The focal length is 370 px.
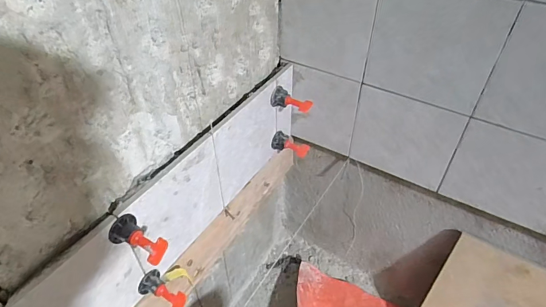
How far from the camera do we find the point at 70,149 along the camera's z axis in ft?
1.069

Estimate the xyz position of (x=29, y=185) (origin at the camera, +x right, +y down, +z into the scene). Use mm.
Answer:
(-204, 27, 309)

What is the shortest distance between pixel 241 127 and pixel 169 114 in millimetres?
122

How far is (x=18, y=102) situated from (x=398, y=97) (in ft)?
1.456

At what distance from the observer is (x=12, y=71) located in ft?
0.863

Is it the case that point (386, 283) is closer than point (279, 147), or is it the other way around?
point (279, 147)

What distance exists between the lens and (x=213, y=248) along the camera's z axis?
593 mm

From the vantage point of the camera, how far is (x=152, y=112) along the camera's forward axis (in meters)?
0.393

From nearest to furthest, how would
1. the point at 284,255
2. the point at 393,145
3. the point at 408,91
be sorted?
the point at 408,91 < the point at 393,145 < the point at 284,255

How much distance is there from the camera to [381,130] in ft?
1.865

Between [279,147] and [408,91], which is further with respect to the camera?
[279,147]

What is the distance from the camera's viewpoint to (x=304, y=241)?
943mm

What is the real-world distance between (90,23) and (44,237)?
198 millimetres

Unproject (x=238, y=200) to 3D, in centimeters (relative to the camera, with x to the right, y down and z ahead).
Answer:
(-5.6, 7.7, 60.6)

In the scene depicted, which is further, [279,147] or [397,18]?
[279,147]

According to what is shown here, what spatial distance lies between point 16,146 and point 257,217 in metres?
0.535

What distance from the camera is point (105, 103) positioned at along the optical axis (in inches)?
13.19

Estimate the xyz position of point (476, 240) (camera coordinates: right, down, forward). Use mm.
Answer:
(338, 144, 613)

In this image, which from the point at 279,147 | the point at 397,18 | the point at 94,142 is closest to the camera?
the point at 94,142

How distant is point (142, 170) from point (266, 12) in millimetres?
278

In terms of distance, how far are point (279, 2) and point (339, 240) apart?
0.547 meters

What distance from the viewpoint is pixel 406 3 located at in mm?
438

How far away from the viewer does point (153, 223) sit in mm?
428
